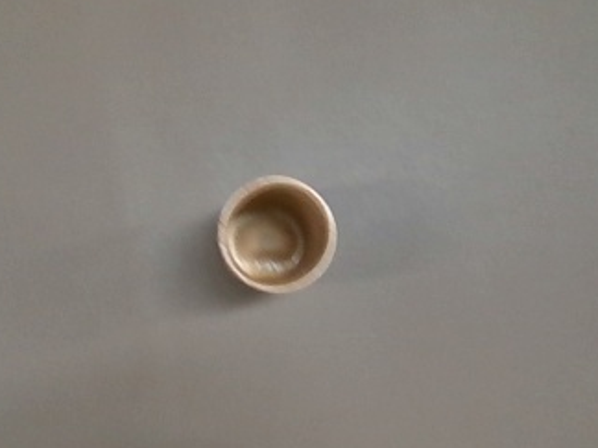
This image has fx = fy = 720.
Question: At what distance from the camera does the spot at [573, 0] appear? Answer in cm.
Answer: Approximately 65.9 centimetres

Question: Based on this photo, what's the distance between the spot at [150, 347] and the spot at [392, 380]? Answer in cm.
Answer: Approximately 21.4 centimetres

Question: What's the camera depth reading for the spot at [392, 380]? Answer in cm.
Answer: Approximately 62.6 centimetres

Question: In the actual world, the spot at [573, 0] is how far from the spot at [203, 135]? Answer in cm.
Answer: Approximately 35.0 centimetres

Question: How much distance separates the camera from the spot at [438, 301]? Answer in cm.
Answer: Approximately 63.4 centimetres

